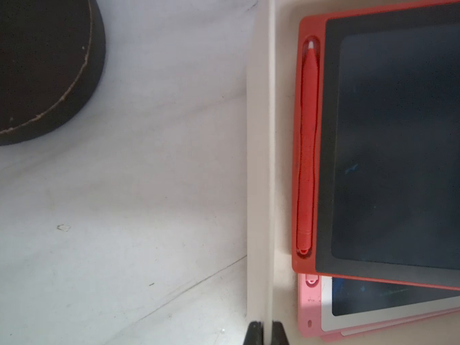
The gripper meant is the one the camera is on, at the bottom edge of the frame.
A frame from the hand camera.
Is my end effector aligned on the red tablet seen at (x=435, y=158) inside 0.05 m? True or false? false
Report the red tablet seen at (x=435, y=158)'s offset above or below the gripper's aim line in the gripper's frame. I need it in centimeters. 5.5 up
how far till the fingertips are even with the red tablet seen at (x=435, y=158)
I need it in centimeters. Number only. 5.0
